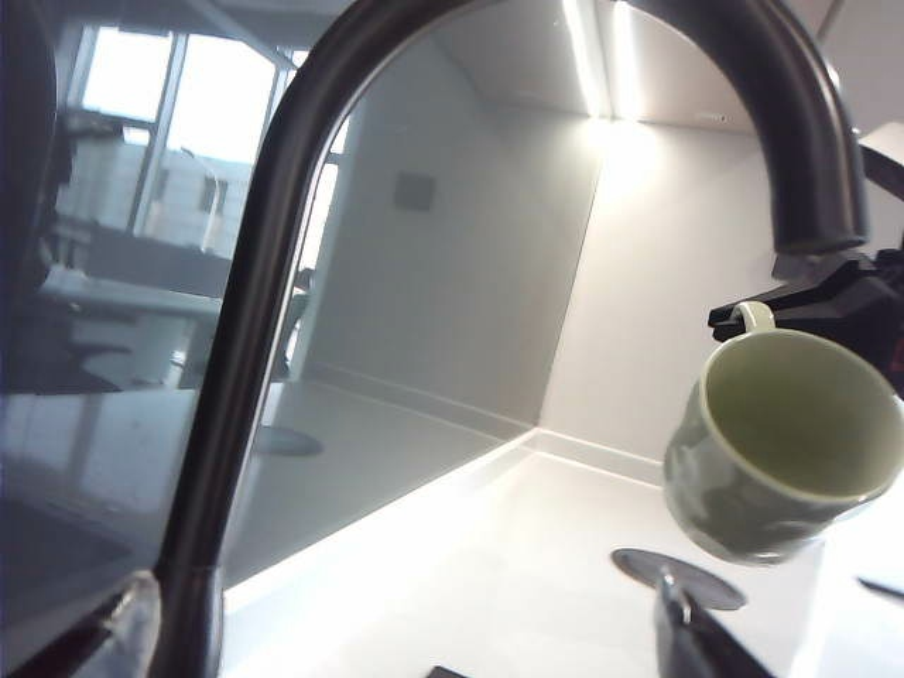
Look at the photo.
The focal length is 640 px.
**Question:** For the mug handle, what's the left/right correction for the gripper?
Options: right 0.167m | left 0.167m
**Answer:** right 0.167m

**Question:** What is the depth value of the mug handle?
Options: 0.054m | 0.189m | 0.101m | 0.352m
**Answer:** 0.352m

